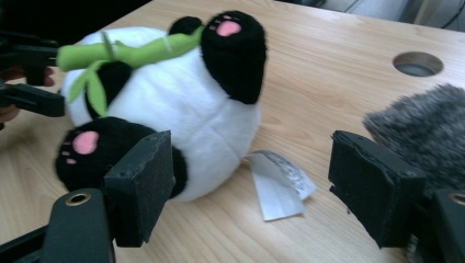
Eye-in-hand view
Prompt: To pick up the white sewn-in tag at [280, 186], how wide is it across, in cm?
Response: 5

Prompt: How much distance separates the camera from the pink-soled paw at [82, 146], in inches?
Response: 5

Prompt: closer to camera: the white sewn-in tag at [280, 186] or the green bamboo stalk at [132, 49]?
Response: green bamboo stalk

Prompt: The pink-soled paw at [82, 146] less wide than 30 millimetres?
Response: yes

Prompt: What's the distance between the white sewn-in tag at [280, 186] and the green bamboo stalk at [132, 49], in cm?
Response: 17

